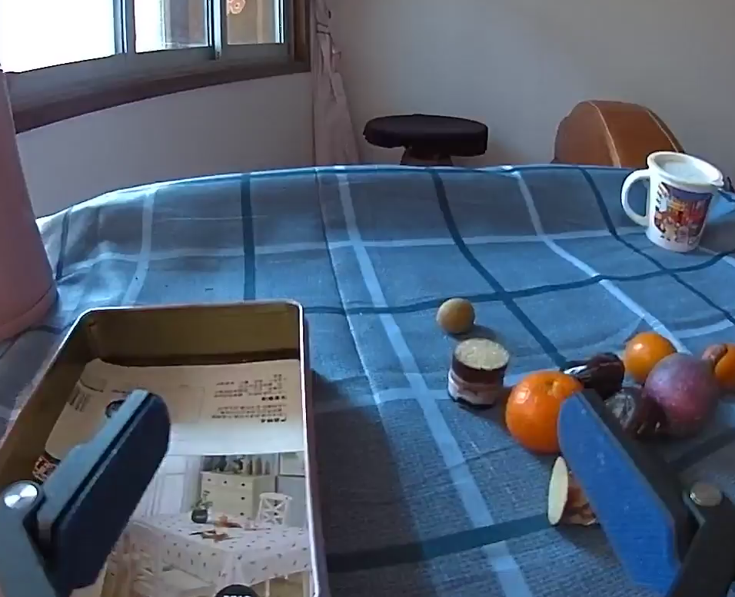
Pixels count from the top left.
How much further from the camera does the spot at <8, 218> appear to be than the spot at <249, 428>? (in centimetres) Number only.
5.5

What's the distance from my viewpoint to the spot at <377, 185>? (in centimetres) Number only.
49.5

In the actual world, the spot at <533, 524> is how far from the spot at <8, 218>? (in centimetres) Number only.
43.2

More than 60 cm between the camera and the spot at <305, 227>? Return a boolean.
false

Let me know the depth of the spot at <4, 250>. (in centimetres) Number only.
30.6

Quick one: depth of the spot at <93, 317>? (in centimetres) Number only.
27.3

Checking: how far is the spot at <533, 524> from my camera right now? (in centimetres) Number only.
19.7

